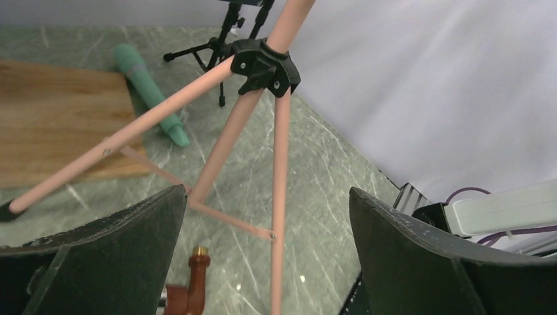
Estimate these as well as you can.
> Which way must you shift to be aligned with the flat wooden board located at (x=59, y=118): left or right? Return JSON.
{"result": "left"}
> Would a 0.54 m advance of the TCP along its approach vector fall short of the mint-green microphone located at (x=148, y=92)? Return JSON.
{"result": false}
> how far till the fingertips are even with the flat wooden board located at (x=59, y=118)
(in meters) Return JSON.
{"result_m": 0.210}
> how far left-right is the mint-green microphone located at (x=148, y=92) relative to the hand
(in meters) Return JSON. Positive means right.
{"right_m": -0.222}
